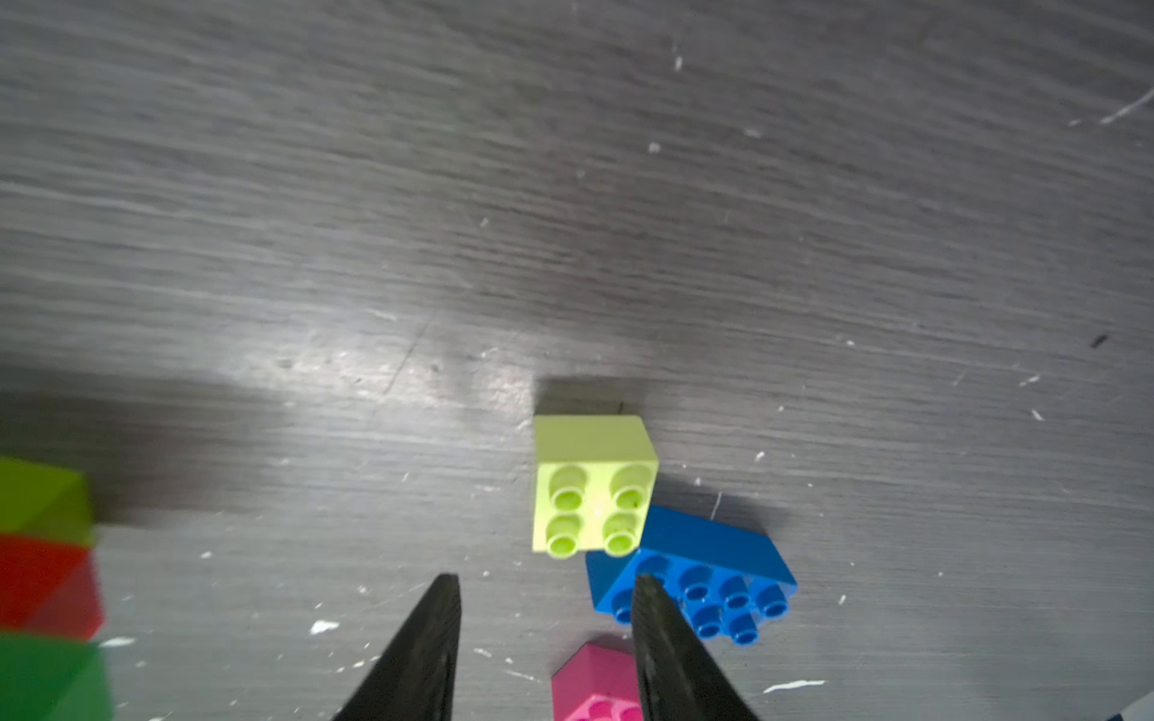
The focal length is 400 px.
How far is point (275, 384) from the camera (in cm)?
10.4
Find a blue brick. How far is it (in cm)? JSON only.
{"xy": [723, 572], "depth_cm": 13.0}
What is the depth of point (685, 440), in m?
0.127
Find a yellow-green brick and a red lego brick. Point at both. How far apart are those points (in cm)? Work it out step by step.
Yellow-green brick: pixel (595, 452), depth ≈ 10.7 cm
Red lego brick: pixel (595, 682), depth ≈ 16.7 cm
Difference across the image ≈ 10.1 cm
Depth difference = 16.7 − 10.7 = 6.0 cm
Distance = √(difference across the image² + depth difference²) = √(10.1² + 6.0²) = 11.7 cm
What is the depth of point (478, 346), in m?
0.105
